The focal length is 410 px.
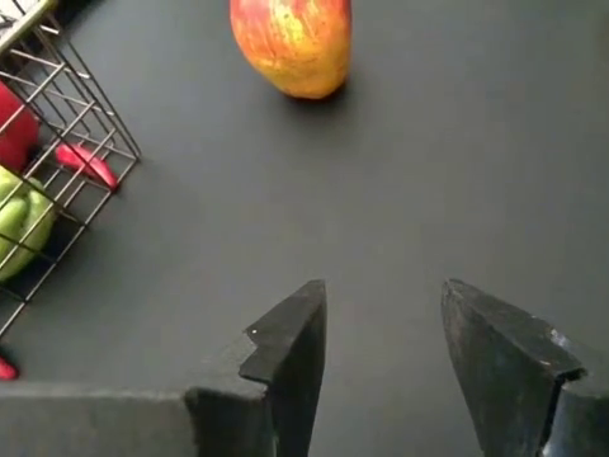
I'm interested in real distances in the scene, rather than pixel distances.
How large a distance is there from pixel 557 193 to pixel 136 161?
0.928 feet

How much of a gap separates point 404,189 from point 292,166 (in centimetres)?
7.6

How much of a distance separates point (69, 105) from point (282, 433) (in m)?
0.334

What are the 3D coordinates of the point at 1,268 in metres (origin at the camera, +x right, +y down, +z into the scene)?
(-0.164, 0.022, 0.239)

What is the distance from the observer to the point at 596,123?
248mm

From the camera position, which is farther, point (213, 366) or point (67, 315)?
point (67, 315)

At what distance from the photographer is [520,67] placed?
279 millimetres

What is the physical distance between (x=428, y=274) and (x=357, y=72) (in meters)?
0.165

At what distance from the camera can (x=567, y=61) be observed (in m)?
0.273

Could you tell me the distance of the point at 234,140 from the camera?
0.979 ft

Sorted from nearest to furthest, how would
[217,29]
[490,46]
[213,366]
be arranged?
[213,366] → [490,46] → [217,29]

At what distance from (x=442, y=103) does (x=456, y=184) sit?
2.61 inches

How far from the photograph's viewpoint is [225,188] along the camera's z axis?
28.1cm

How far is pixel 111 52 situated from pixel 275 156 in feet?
0.634

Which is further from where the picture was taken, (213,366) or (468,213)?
(468,213)

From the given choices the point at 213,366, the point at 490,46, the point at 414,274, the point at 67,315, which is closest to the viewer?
the point at 213,366

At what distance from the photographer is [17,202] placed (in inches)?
9.68

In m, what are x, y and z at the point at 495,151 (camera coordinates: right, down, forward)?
(0.123, -0.050, 0.254)

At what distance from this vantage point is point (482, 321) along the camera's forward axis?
78 mm

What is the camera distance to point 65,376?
245 mm

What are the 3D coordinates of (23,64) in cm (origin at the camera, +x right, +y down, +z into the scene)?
(-23.7, -13.9, 37.2)

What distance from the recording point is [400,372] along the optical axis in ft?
0.683

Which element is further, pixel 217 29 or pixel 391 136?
pixel 217 29
